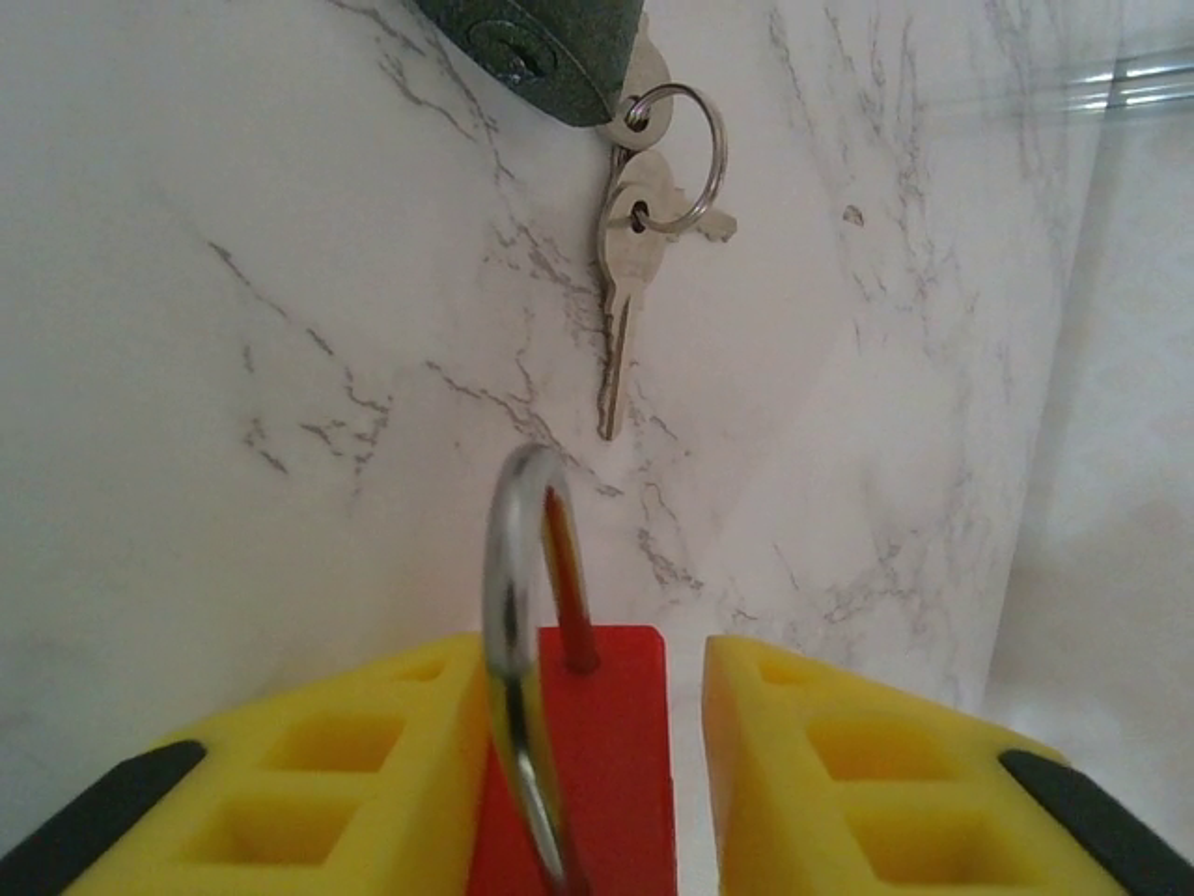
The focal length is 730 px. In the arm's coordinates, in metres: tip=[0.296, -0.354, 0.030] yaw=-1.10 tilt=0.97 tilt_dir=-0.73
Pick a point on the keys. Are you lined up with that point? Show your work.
Keys: pixel (625, 280)
Where the gripper would land if lowered straight down: (602, 672)
Error right in the image ≈ 0.026 m
Error up in the image ≈ 0.051 m
Image right, in the arm's axes = (cos(yaw), sin(yaw)) = (cos(-1.10), sin(-1.10)) = (0.454, -0.891)
Image up, in the arm's axes = (-sin(yaw), cos(yaw)) = (0.891, 0.454)
Move = error right * image right + error up * image up = 0.026 * (0.454, -0.891) + 0.051 * (0.891, 0.454) = (0.057, 0.000) m
New position = tip + move = (0.296, -0.354) + (0.057, 0.000) = (0.353, -0.354) m
Distance to move = sqrt(0.057^2 + 0.000^2) = 0.057 m
Lined up (within 0.02 m)? 0.057 >= 0.02, so no
